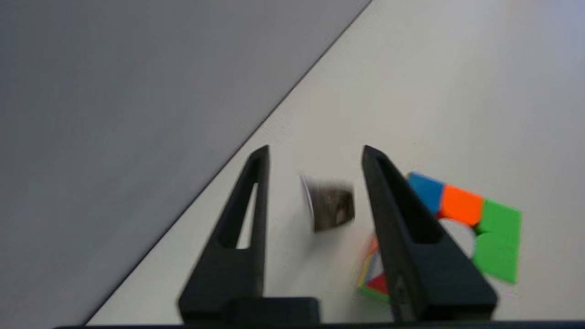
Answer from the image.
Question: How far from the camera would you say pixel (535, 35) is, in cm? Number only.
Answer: 29.6

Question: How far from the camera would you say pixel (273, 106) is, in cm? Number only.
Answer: 25.4

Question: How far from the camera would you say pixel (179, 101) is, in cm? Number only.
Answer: 15.8

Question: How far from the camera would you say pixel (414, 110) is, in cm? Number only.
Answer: 25.3

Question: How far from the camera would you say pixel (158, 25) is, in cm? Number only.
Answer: 12.6

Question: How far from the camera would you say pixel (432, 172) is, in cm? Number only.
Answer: 22.3

